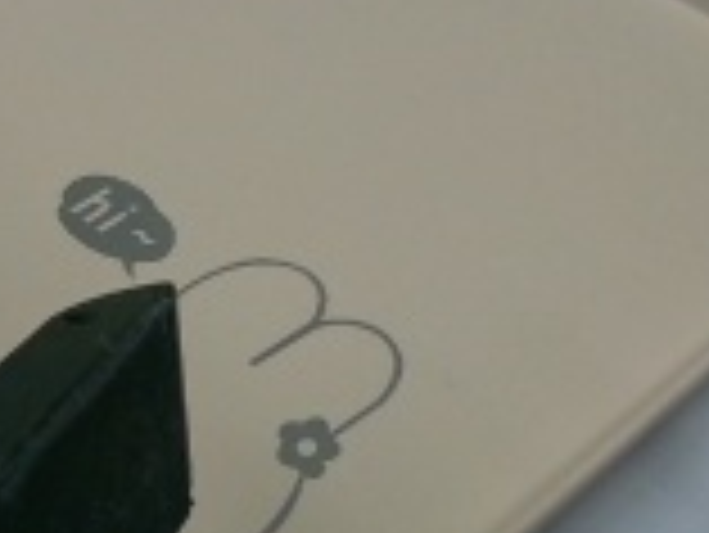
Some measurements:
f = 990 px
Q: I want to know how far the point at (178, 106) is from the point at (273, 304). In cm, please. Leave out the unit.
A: 7.1
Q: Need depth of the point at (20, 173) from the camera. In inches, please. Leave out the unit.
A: 8.9
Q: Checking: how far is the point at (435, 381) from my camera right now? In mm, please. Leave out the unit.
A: 183
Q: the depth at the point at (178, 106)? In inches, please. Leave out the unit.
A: 9.6
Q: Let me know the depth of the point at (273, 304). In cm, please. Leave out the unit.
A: 19.8
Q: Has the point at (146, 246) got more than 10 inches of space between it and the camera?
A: no
